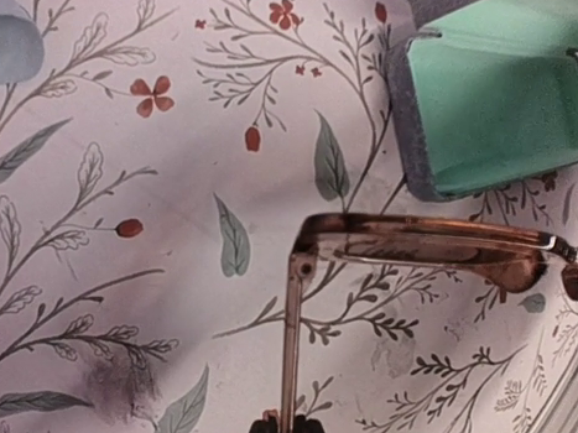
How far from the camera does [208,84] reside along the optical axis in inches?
5.18

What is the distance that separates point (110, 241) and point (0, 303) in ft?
0.132

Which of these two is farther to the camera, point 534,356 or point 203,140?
point 534,356

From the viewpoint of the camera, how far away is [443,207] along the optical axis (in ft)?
0.572

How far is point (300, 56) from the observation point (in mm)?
146

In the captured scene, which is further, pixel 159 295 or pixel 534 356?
pixel 534 356

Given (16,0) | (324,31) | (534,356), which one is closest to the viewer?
(16,0)

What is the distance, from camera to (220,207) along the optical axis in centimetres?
13.4

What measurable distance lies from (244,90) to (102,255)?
0.230 ft

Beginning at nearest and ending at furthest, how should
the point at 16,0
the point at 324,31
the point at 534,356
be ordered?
the point at 16,0, the point at 324,31, the point at 534,356

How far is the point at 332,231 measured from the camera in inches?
2.96

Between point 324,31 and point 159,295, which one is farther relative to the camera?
point 324,31

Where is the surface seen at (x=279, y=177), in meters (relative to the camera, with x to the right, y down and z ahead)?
(-0.003, -0.013, 0.142)

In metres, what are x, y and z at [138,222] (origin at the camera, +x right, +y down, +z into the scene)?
(-0.046, 0.002, 0.122)

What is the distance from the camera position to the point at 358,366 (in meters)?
0.156

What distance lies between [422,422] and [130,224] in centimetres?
15.2

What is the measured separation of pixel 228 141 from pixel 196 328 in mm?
61

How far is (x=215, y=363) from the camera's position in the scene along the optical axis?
0.132 metres

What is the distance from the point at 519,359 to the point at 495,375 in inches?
0.87

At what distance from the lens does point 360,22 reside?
0.157 metres

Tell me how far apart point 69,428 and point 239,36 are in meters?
0.142

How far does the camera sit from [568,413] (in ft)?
0.778

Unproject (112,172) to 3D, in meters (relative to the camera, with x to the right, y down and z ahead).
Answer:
(-0.053, -0.013, 0.119)
